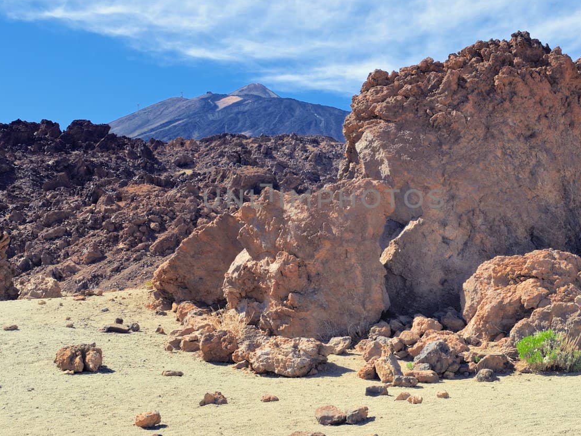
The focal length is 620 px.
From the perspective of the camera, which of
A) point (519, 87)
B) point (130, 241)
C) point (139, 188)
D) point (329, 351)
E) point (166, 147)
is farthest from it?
point (166, 147)

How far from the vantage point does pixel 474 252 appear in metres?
8.71

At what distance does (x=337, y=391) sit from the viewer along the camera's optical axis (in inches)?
219

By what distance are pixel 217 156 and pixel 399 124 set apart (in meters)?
25.6

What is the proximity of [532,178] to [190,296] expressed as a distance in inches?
223

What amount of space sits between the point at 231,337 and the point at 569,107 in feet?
22.0

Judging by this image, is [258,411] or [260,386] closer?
[258,411]

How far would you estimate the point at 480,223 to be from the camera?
351 inches

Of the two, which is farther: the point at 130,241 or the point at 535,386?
the point at 130,241

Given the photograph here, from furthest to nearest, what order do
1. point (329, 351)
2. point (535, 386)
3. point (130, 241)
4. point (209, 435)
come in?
point (130, 241)
point (329, 351)
point (535, 386)
point (209, 435)

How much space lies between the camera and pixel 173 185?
28.3 metres

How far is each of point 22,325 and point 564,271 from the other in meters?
6.70

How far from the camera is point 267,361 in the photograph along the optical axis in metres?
6.37

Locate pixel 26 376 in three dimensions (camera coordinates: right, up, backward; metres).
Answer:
(-2.43, -1.46, -5.94)

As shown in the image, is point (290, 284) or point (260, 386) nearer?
point (260, 386)

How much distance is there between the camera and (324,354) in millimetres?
6517

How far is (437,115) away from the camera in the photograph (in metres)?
9.48

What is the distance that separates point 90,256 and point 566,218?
1530cm

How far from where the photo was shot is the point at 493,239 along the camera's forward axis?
8865 mm

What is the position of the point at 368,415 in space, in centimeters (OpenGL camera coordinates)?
(59, -148, -469)

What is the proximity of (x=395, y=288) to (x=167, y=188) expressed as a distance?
64.4 feet

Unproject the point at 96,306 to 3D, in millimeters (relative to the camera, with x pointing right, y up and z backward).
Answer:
(-3048, -1386, -10026)

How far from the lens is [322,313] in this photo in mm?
7794
